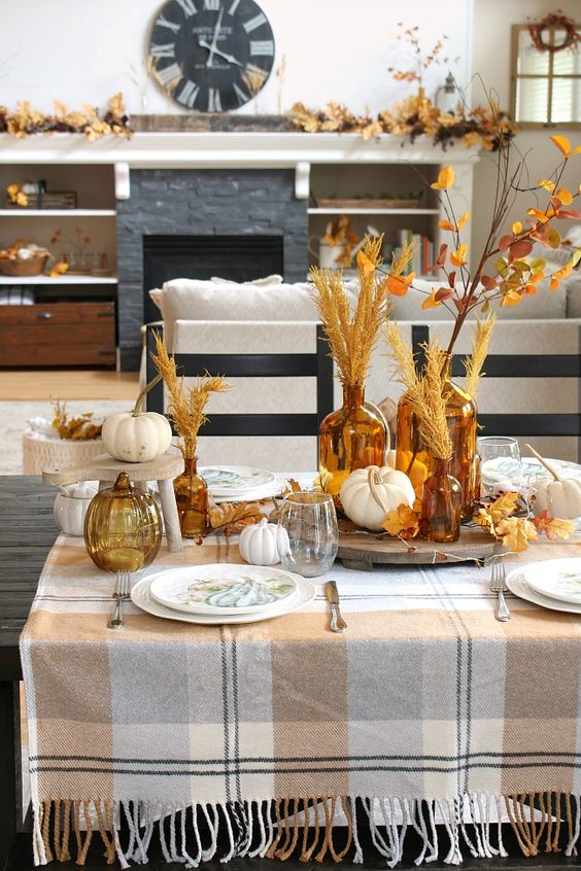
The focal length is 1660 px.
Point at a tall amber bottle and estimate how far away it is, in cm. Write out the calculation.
Pixel: (459, 438)
Edge pixels: (449, 355), (462, 516)
Span in pixels = √((462 - 449)² + (516 - 355)²) = 162 px
Physical span ≈ 26.8 cm
Distance from the camera = focal length · physical span / span in pixels = 1660 · 26.8 / 162 = 274.6 cm
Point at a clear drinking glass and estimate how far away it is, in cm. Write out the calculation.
Pixel: (308, 533)
Edge pixels: (308, 492), (308, 577)
Span in pixels = 577 - 492 = 85 px
Physical span ≈ 12.9 cm
Distance from the camera = focal length · physical span / span in pixels = 1660 · 12.9 / 85 = 251.9 cm
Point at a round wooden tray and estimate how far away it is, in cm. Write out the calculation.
Pixel: (411, 549)
Edge pixels: (339, 549), (506, 549)
Span in pixels = 506 - 339 = 167 px
Physical span ≈ 26.2 cm
Distance from the camera = focal length · physical span / span in pixels = 1660 · 26.2 / 167 = 260.4 cm
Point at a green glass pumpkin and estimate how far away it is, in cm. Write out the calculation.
Pixel: (123, 527)
Edge pixels: (121, 570), (124, 472)
Span in pixels = √((124 - 121)² + (570 - 472)²) = 98 px
Physical span ≈ 15.2 cm
Distance from the camera = focal length · physical span / span in pixels = 1660 · 15.2 / 98 = 257.5 cm
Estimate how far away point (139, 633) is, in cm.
231.6
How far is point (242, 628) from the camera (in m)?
2.339
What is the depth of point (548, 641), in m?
2.310
